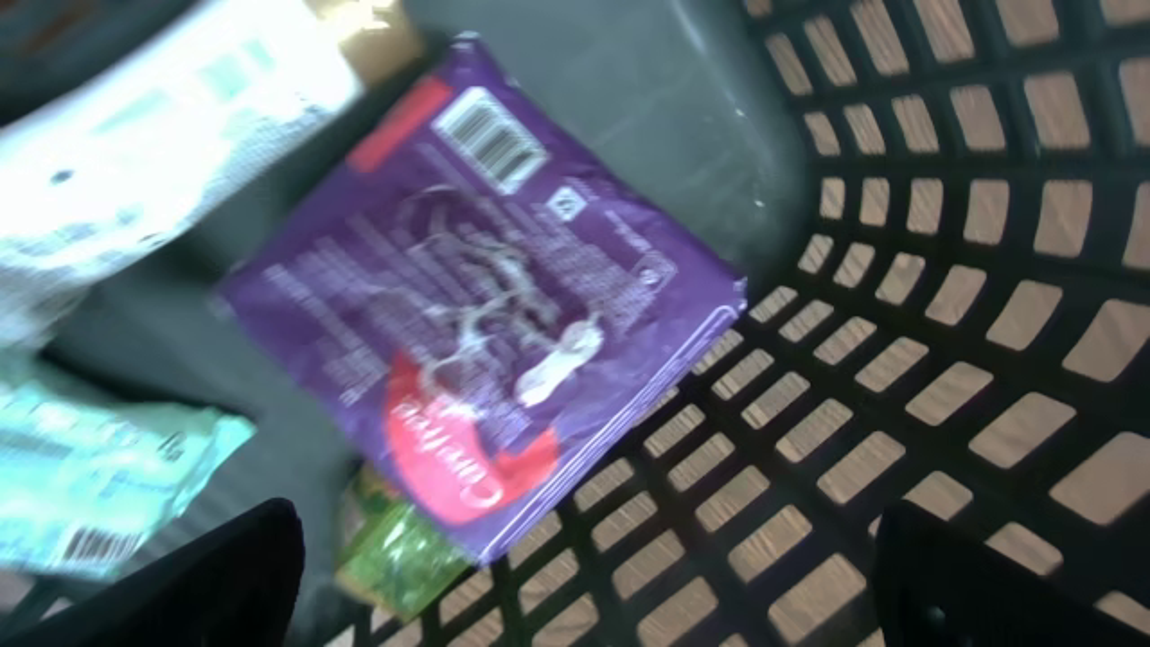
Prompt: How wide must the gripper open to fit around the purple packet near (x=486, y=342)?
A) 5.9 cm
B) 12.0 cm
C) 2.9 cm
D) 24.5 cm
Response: B)

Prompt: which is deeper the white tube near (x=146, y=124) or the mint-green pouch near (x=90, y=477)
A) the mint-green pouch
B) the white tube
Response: A)

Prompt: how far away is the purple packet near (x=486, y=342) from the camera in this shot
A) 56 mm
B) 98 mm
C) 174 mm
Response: C)

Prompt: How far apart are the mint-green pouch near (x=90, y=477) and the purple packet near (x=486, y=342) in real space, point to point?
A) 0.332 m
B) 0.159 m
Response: B)

